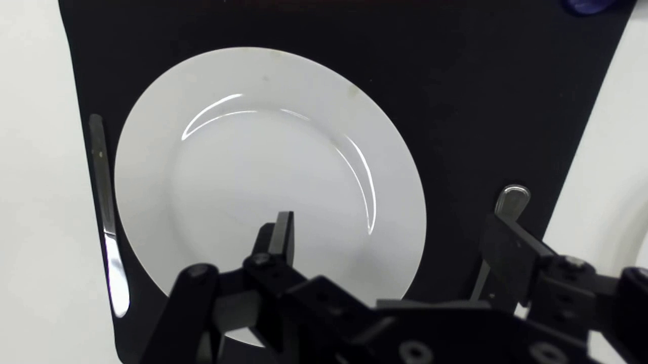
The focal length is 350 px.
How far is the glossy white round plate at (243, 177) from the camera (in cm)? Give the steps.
Actual span ≈ 23.7 cm
Edges: (115, 166), (421, 181)
Span in the image = √((421 - 115)² + (181 - 166)²) = 306 px
Depth = focal length × actual span / span in the image = 350 × 23.7 / 306 = 27.1 cm
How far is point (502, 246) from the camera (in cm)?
14.3
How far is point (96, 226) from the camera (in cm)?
33.5
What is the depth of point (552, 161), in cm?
22.6
